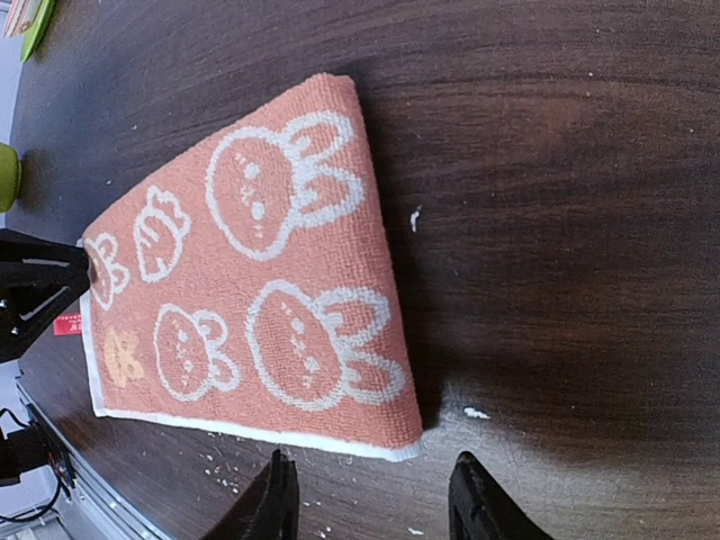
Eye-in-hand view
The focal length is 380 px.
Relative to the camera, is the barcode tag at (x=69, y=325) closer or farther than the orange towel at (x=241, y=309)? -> Farther.
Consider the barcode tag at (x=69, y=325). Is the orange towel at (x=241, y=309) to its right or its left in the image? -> Right.
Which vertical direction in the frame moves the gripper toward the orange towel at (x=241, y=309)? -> Up.
